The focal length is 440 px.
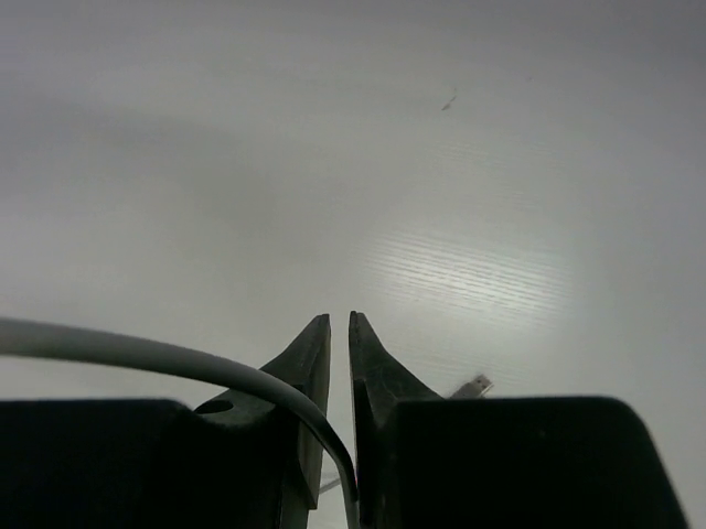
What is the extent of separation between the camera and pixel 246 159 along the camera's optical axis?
38.8cm

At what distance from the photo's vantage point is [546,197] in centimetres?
37.6

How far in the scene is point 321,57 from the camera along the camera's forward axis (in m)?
0.410

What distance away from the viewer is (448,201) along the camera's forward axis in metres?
0.377

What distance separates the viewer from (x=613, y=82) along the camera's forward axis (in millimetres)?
399

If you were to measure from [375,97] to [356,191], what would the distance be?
94mm

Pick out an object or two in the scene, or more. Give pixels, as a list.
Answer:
- cord (166, 362)

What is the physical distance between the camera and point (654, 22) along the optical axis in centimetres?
41.2

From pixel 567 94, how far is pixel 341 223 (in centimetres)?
24.1

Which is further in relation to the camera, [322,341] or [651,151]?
[651,151]

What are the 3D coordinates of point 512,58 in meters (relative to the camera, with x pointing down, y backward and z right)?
(-0.196, -0.407, 0.148)

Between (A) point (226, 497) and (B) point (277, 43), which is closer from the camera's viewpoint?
(A) point (226, 497)

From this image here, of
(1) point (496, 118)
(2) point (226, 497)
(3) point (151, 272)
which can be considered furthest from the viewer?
(1) point (496, 118)

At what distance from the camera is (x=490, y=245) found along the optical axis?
1.206 ft

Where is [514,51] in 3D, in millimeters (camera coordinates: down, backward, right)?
(-205, -408, 151)

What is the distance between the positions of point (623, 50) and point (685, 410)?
12.78 inches

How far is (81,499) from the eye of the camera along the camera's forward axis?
0.097ft

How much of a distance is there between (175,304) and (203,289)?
26 mm
